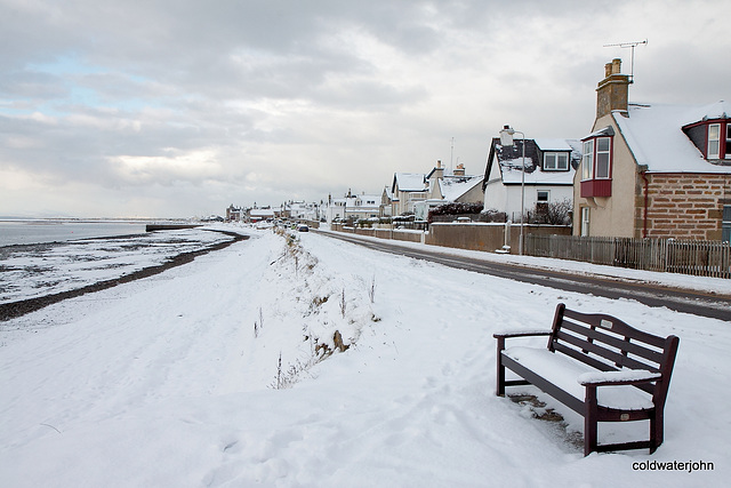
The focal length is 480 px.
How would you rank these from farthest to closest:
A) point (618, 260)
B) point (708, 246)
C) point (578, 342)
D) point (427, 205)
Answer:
point (427, 205)
point (618, 260)
point (708, 246)
point (578, 342)

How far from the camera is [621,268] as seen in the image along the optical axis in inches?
804

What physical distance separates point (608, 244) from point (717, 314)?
1181cm

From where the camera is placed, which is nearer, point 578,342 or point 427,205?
point 578,342

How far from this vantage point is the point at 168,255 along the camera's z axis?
1799 inches

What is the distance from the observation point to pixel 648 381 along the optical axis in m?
3.85

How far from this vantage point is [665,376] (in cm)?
385

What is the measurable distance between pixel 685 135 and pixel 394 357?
79.9ft

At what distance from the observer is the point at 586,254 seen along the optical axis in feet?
76.2

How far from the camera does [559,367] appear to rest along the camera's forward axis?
4699 millimetres

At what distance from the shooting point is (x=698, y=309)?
36.4 feet

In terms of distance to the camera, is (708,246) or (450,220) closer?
(708,246)

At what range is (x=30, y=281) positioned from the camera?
26875 mm

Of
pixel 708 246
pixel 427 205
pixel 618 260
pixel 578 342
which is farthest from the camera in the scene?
pixel 427 205

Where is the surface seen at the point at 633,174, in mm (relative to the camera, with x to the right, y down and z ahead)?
(12880, -3350, 22984)

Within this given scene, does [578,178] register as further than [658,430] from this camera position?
Yes

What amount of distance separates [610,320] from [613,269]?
16.9 m

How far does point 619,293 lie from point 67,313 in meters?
18.9

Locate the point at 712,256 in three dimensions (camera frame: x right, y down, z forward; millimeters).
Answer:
(12545, 455, 17297)

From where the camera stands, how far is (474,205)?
158 ft

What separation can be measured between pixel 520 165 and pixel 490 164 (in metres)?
3.43

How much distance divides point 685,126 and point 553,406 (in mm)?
24877

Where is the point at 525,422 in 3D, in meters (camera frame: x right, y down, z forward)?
(1.59, 1.77, 4.74)
